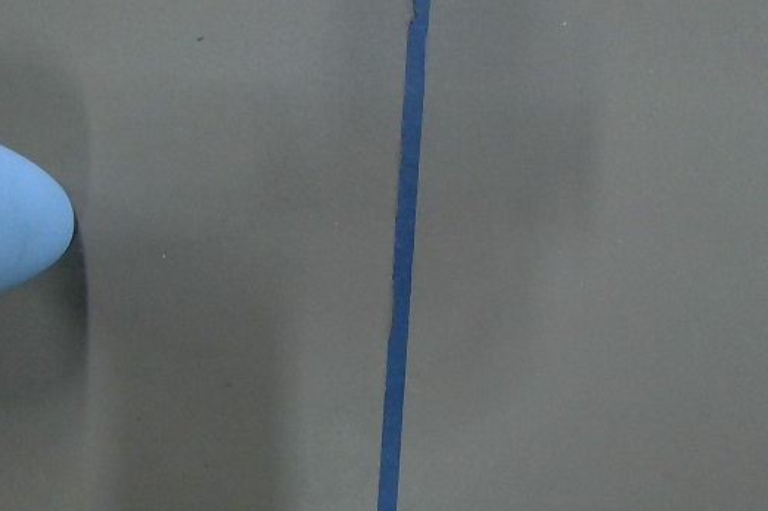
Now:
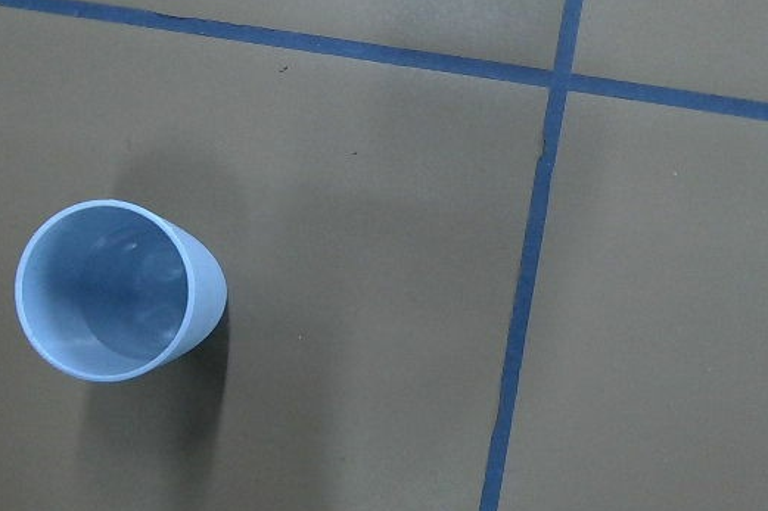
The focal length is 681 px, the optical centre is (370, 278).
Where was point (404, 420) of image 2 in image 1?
[291, 334]
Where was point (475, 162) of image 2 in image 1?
[338, 34]
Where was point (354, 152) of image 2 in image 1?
[199, 37]
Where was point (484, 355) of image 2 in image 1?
[371, 253]
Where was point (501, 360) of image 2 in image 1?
[391, 256]
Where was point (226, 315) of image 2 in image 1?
[77, 240]
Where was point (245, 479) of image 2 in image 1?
[124, 417]
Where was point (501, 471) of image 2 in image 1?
[403, 378]
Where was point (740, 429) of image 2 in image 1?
[659, 303]
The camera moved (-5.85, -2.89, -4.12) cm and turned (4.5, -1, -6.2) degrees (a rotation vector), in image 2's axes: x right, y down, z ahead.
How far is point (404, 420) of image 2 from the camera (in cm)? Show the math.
Match in image 1: (291, 334)
Lens distortion: small
Corrected for the turn = (291, 334) rotated by (-4.5, 1, 6.2) degrees = (294, 380)
Shift in x = 294 - 404 = -110 px
Pixels from centre = 294 - 370 = -76 px
Depth = (focal length * move right - pixels from centre * move ahead) / shift = (681 * (-5.85) - (-76) * (-4.12)) / (-110) = (-3983.85 - 313.12) / (-110) = -4296.97 / (-110) = 39.1 cm
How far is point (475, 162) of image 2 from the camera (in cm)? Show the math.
Match in image 1: (338, 34)
Lens distortion: small
Corrected for the turn = (338, 34) rotated by (-4.5, 1, 6.2) degrees = (374, 91)
Shift in x = 374 - 475 = -101 px
Pixels from centre = 374 - 370 = 4 px
Depth = (focal length * move right - pixels from centre * move ahead) / shift = (681 * (-5.85) - 4 * (-4.12)) / (-101) = (-3983.85 - (-16.48)) / (-101) = -3967.37 / (-101) = 39.3 cm
